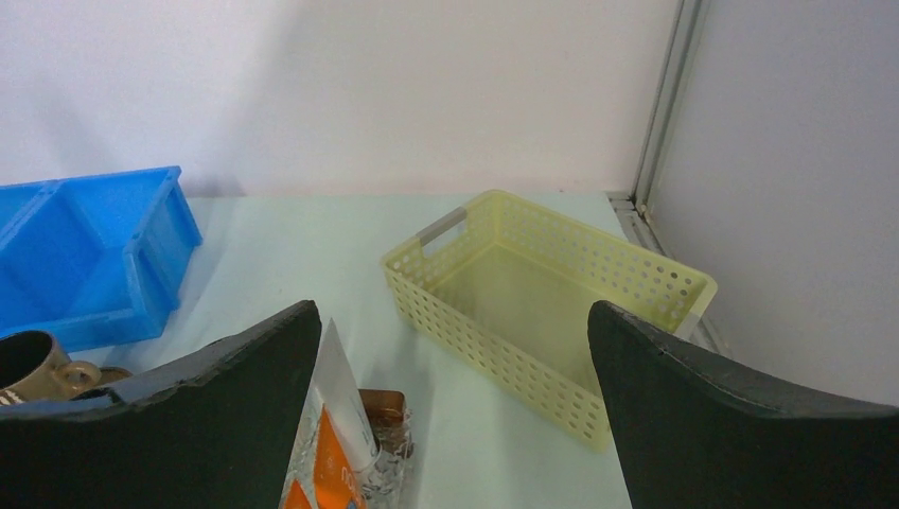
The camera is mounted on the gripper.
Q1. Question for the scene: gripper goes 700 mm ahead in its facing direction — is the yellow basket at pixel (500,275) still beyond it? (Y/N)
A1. N

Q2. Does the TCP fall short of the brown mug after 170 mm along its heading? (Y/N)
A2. N

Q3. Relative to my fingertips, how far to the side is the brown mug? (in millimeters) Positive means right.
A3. -322

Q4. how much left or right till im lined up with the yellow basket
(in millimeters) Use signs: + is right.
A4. 61

